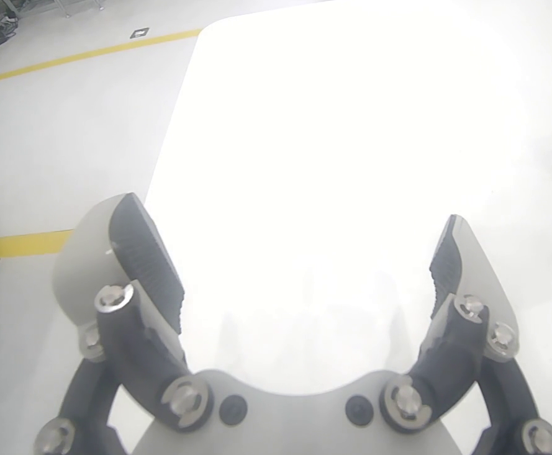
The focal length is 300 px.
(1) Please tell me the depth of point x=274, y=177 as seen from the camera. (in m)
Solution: 0.286 m.
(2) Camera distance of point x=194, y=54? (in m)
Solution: 0.432 m.
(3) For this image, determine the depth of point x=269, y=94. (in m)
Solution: 0.352 m.
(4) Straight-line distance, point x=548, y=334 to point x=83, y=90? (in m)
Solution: 2.325 m.
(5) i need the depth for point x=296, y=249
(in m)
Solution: 0.243 m.
